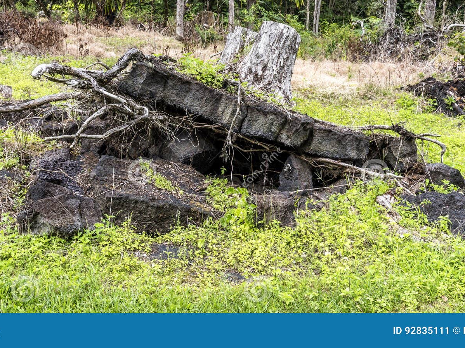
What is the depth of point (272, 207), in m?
4.00
